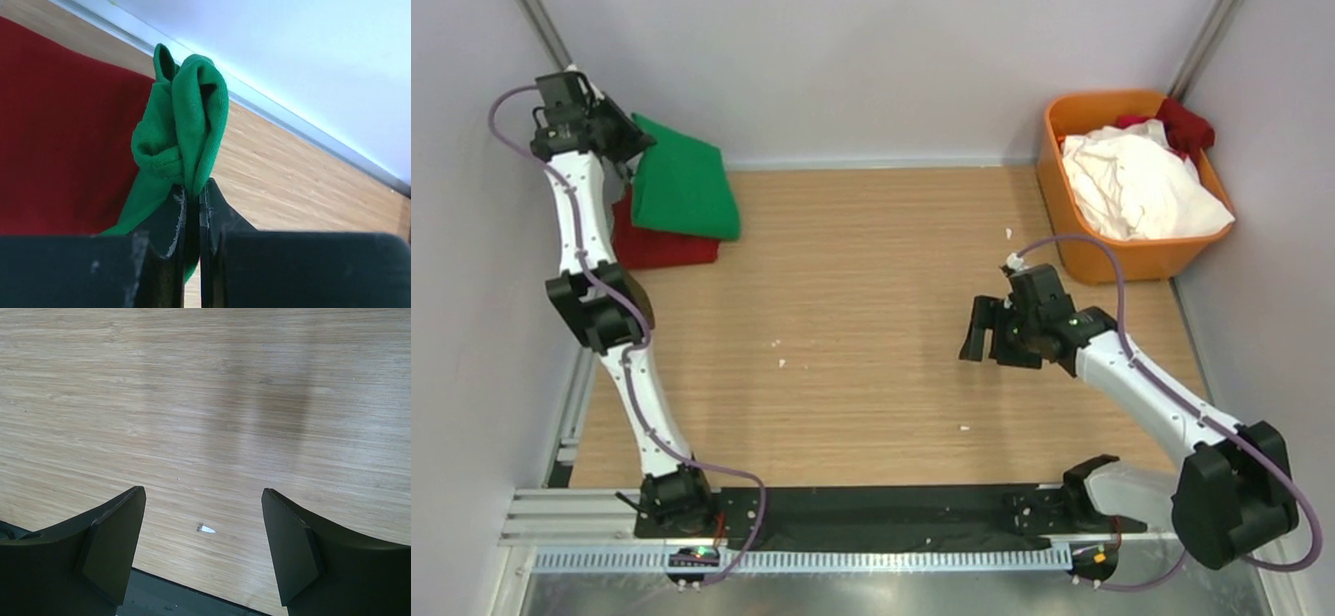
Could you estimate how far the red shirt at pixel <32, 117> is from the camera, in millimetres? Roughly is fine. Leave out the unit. 298
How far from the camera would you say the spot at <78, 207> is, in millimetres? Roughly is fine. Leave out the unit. 313
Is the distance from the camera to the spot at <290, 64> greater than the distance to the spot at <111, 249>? yes
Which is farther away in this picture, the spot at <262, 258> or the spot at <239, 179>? spot at <239, 179>
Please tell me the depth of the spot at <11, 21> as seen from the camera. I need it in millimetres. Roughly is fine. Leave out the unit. 284
